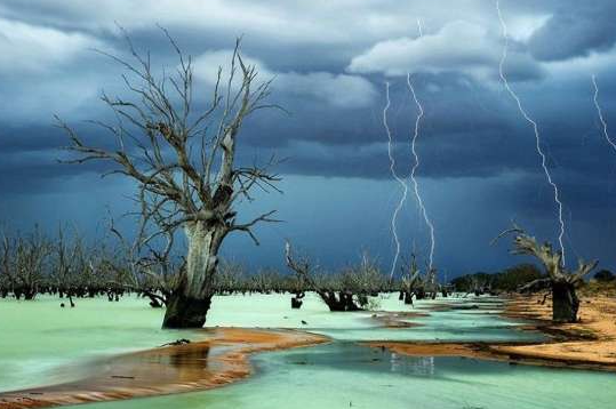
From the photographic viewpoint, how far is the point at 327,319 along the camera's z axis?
3036cm

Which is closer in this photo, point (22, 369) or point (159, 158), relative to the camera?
point (22, 369)

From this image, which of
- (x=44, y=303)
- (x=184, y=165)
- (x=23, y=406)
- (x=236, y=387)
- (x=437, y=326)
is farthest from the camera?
(x=44, y=303)

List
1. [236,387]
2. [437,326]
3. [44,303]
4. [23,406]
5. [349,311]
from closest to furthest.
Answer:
[23,406] → [236,387] → [437,326] → [349,311] → [44,303]

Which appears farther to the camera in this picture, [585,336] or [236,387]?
[585,336]

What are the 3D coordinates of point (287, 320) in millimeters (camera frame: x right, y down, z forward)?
(-916, 5162, 28765)

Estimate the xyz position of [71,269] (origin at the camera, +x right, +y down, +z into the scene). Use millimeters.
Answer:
(-25679, 7012, 70316)

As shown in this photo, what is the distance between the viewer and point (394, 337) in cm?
1934

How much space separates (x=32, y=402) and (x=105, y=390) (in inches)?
41.0

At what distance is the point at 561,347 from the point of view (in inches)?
620

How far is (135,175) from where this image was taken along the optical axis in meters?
18.9

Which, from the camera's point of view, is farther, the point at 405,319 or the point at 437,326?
the point at 405,319

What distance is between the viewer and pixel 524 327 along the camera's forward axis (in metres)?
25.6

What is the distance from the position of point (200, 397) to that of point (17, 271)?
178 feet

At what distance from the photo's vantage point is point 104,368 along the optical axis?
1029 cm

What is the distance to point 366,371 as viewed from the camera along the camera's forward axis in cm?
1108

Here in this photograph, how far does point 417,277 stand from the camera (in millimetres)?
71829

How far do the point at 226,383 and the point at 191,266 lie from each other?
1020 centimetres

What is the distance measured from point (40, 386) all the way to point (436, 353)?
8.84 metres

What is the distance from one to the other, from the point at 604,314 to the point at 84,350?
27.7m

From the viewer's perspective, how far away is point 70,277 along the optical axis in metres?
68.3

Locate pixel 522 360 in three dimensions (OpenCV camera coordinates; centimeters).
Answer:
(447, 325, 1343)

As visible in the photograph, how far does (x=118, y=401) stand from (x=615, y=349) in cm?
1213
